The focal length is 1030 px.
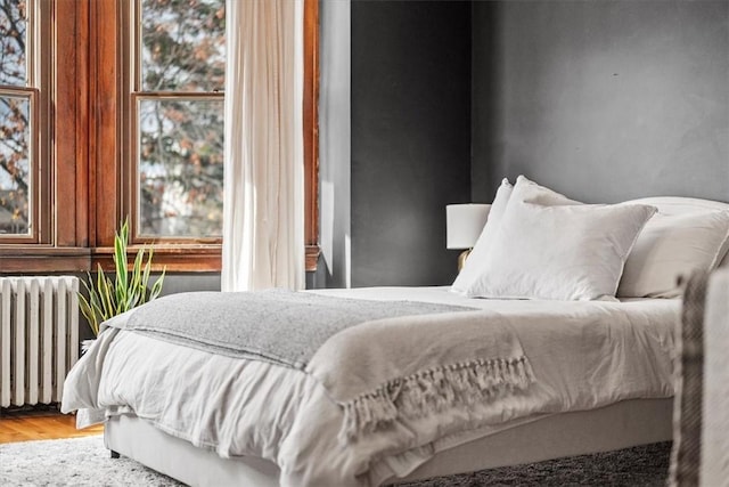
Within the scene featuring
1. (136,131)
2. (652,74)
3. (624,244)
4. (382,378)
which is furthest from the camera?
(136,131)

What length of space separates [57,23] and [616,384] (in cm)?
328

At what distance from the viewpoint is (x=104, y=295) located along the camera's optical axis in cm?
496

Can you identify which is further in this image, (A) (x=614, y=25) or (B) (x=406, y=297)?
(A) (x=614, y=25)

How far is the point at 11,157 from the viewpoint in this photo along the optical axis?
192 inches

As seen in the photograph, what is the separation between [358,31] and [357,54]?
0.11 metres

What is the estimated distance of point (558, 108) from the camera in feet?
15.6

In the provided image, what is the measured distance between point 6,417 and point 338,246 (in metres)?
1.78

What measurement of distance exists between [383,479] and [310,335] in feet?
1.36

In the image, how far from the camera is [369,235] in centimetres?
515

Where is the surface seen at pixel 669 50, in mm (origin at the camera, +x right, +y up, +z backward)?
(1226, 774, -4133)

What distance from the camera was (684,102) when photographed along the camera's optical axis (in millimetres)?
4059

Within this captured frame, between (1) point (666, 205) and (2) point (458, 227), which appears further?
(2) point (458, 227)

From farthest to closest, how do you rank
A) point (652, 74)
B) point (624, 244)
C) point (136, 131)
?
point (136, 131), point (652, 74), point (624, 244)

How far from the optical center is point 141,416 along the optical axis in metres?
3.24

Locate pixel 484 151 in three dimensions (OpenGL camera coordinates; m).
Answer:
(0.62, 0.48, -5.31)

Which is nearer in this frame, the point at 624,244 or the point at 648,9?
the point at 624,244

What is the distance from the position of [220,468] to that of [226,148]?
237 cm

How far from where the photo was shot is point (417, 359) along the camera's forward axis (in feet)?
8.58

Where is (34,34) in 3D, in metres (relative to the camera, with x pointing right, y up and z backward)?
(-1.58, 1.00, -4.91)

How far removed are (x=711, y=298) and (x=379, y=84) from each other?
3.64 m

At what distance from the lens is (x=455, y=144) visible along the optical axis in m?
5.37

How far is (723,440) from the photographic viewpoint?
1672mm
